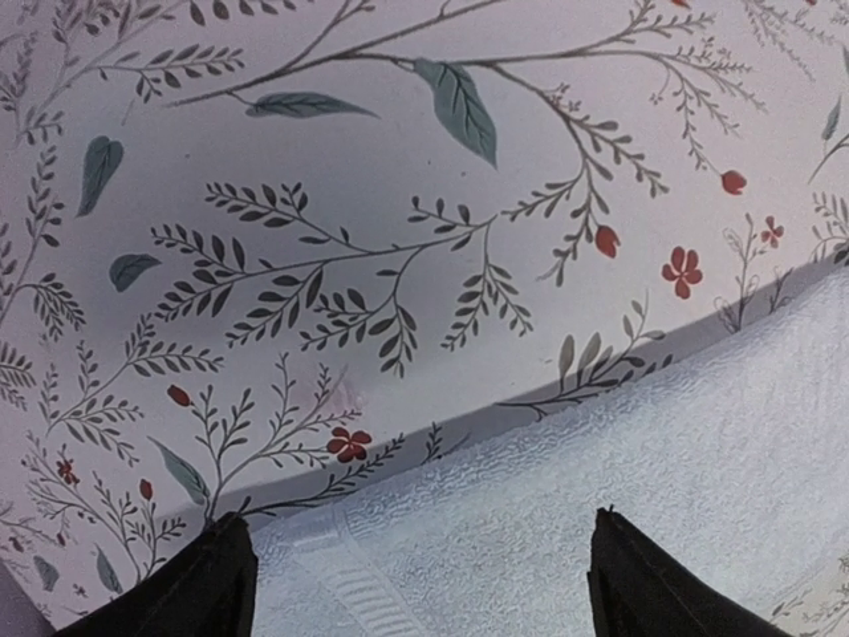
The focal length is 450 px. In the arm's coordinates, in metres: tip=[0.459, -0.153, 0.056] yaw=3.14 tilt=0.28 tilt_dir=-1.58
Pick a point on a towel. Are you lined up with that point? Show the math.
Towel: at (720, 451)
Where the gripper would land: (422, 441)
Error right in the picture ≈ 0.119 m
Error up in the picture ≈ -0.013 m
Picture right, in the arm's axes = (cos(yaw), sin(yaw)) = (cos(3.14), sin(3.14)) = (-1.000, 0.002)
Picture up, in the arm's axes = (-sin(yaw), cos(yaw)) = (-0.002, -1.000)
Move = error right × picture right + error up × picture up = 0.119 × (-1.000, 0.002) + (-0.013) × (-0.002, -1.000) = (-0.119, 0.013) m
Goal = tip + move = (0.459, -0.153) + (-0.119, 0.013) = (0.340, -0.140) m
Distance to move = √((-0.119)² + 0.013²) = 0.120 m
Lined up (within 0.02 m)? 0.120 ≥ 0.02, so no
